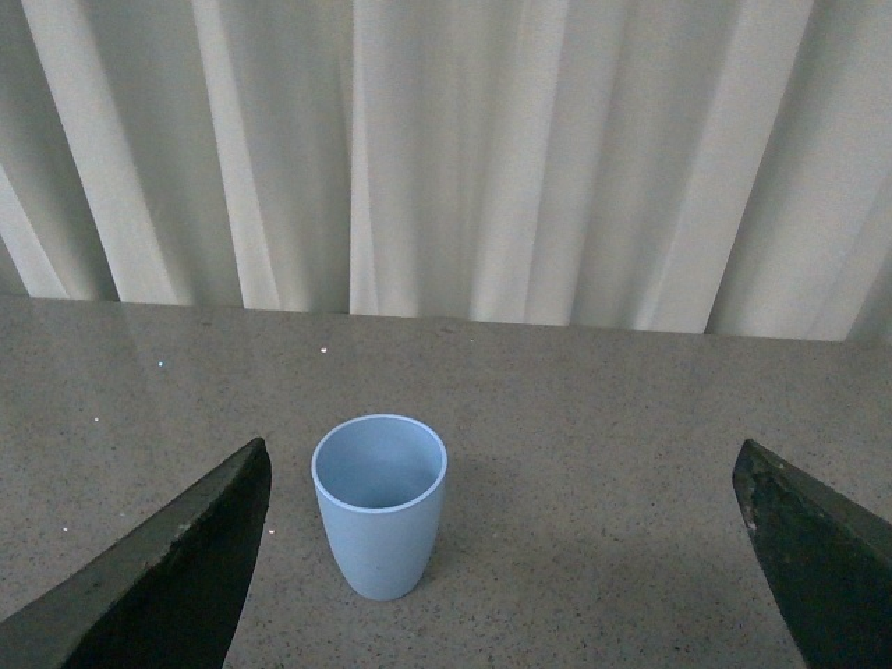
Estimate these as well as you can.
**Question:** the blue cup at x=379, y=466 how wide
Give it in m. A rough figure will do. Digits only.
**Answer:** 0.07

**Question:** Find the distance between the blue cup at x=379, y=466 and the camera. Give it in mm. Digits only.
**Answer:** 385

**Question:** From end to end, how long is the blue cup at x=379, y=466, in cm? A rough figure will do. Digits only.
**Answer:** 12

